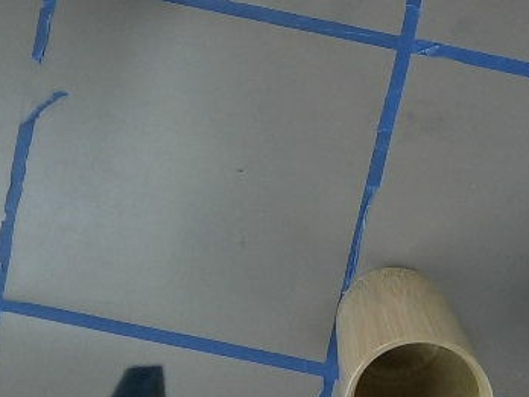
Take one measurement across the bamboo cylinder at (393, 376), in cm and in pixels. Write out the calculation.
Physical size: about 7.6 cm
Opposite edges: (341, 380), (482, 370)
Size in pixels = sqrt((482 - 341)^2 + (380 - 370)^2) = 141 px
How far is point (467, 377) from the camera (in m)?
0.41
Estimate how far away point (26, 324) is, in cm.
50.7
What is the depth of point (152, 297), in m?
0.50
